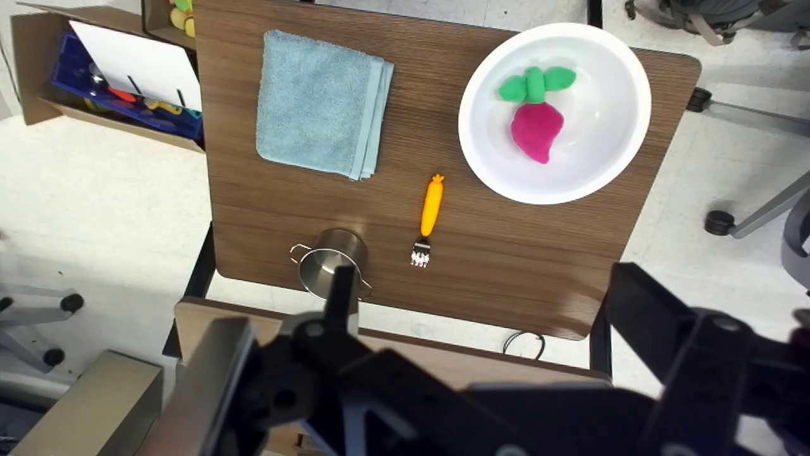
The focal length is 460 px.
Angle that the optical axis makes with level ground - 59 degrees
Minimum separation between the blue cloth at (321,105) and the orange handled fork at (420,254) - 8 centimeters
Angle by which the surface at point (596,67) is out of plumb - 42 degrees
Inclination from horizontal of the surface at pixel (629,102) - 52 degrees
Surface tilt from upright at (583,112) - 68 degrees
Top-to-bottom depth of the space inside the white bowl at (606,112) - 6 centimeters
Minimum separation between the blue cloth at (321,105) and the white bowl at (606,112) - 9 centimeters
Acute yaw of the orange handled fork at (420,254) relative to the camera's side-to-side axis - 79 degrees
